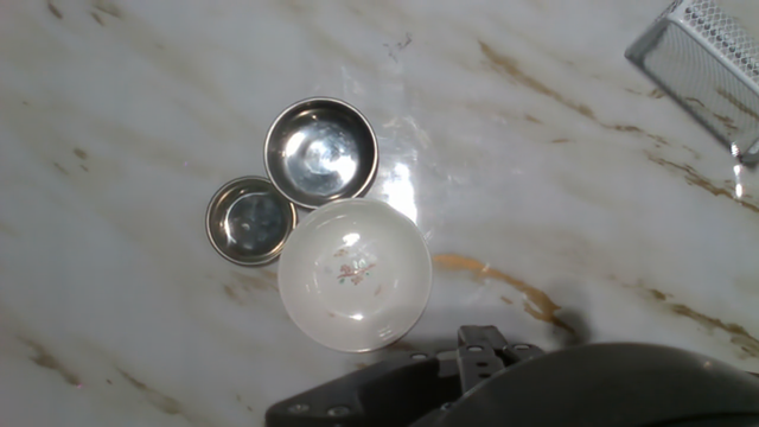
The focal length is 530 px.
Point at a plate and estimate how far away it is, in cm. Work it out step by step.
Position in the image: (354, 260)
Opposite edges: (279, 275), (431, 275)
Size in the image = 431 - 279 = 152 px
Real size ≈ 10.3 cm
Depth = focal length * real size / size in the image = 530 * 10.3 / 152 = 35.9 cm
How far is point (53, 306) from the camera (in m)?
0.371
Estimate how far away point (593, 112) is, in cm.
38.2
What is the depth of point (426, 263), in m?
0.364
